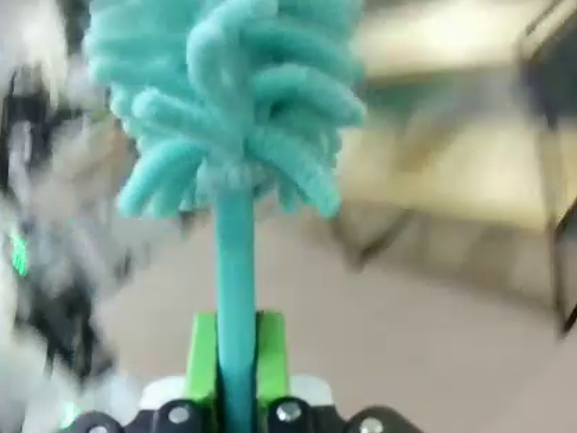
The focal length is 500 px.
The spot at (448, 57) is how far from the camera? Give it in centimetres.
49.0cm, roughly.

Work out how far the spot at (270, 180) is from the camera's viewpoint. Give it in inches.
Roughly 4.6in.

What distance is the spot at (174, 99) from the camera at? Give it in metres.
0.103m from the camera.

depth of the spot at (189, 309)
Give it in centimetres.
I'd estimate 99.4cm.

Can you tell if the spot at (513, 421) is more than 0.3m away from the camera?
Yep.

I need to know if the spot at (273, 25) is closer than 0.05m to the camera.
Nope.

